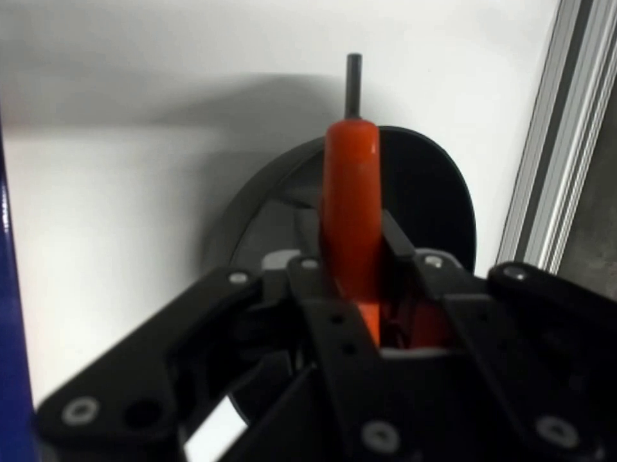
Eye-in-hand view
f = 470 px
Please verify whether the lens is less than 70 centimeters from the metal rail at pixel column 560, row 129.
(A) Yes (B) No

A

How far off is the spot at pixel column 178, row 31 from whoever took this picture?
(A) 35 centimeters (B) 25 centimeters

B

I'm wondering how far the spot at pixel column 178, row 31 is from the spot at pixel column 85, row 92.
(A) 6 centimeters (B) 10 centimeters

A

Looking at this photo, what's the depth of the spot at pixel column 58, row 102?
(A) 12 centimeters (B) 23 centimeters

B

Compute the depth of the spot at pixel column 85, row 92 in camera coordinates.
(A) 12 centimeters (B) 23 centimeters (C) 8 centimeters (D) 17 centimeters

B

